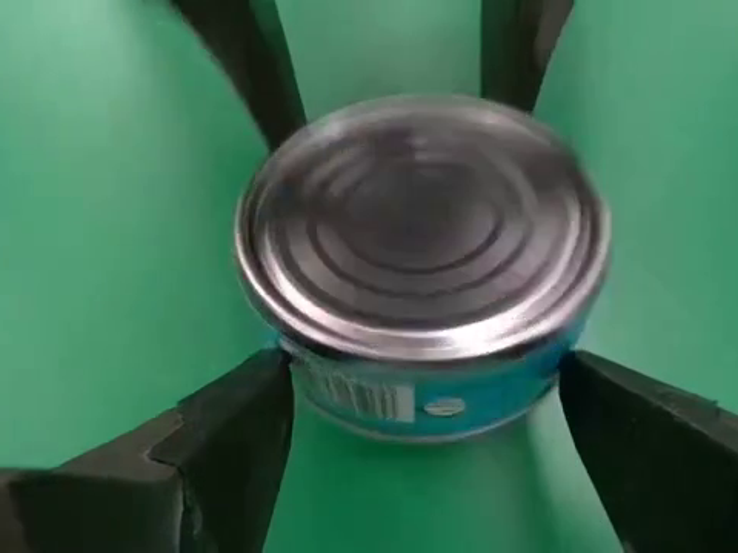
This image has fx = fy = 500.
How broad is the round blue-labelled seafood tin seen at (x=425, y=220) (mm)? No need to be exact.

69

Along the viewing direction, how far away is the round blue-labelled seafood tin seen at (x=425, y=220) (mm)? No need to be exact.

100

